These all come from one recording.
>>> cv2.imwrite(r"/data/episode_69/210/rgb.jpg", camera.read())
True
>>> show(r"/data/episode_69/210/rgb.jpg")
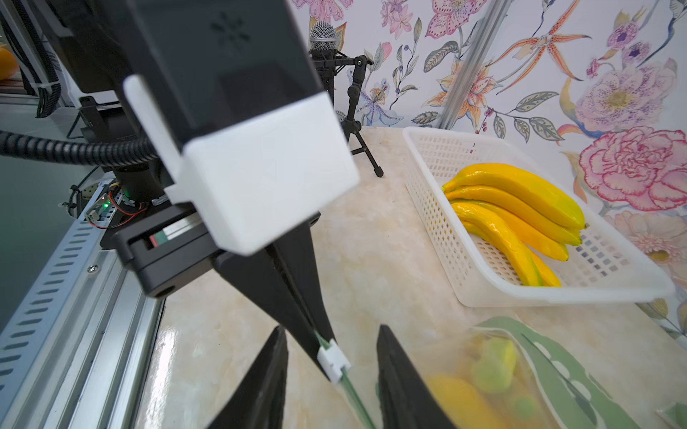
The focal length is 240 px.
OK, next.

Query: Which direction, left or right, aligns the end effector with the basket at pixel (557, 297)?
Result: That's right.
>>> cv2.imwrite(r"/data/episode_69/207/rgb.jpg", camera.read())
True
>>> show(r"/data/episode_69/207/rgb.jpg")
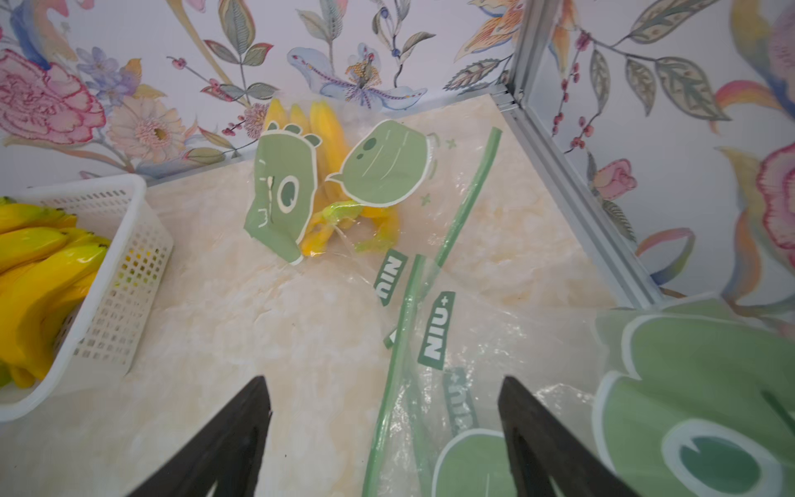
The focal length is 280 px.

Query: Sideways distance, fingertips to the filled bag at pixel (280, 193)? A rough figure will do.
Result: It comes to 14 centimeters left.
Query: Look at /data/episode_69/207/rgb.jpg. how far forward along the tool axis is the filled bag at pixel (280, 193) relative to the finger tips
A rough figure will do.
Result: 28 centimeters along the approach axis.
